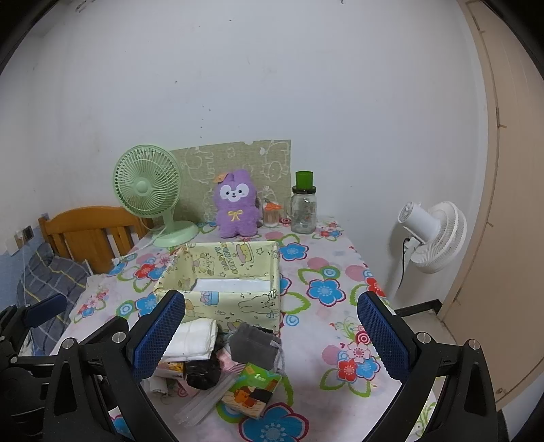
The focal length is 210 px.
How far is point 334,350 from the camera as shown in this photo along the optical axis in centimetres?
27.9

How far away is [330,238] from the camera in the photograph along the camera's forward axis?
1.985ft

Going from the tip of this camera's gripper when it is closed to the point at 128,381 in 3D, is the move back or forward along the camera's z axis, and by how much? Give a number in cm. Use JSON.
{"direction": "back", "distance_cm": 8.7}

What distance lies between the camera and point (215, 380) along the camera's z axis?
0.678 feet

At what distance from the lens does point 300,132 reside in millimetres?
635

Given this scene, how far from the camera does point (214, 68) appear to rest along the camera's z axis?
0.523 metres

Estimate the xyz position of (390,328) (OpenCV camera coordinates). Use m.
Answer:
(0.052, 0.041, 0.073)

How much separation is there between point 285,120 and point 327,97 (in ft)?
0.559

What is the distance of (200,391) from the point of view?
217 mm

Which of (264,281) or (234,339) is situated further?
(264,281)

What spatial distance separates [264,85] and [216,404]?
0.798 m

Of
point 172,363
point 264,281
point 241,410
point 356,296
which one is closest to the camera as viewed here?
point 241,410

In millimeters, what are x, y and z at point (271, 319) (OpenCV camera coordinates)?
(2, 130, 297)

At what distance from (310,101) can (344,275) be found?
0.550 meters

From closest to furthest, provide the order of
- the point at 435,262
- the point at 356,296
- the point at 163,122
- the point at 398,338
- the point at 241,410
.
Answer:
the point at 398,338, the point at 241,410, the point at 356,296, the point at 435,262, the point at 163,122

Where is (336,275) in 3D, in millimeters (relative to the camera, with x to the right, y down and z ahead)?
(148, 97, 449)

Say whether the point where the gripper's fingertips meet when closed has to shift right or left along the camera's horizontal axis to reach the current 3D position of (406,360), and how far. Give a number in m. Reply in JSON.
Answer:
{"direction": "right", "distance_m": 0.051}

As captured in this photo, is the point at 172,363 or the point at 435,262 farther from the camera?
the point at 435,262

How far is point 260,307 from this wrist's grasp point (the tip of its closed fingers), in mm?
169

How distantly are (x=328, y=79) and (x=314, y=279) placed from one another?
25.00 inches

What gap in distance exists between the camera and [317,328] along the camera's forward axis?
324 millimetres

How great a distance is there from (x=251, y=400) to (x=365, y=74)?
2.978 ft

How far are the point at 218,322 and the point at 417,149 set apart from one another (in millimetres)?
892

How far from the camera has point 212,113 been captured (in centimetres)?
59.8

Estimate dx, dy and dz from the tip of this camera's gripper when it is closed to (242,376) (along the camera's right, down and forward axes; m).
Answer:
(-0.038, 0.151, 0.096)

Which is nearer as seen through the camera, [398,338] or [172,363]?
[398,338]

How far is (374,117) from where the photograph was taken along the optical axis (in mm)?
600
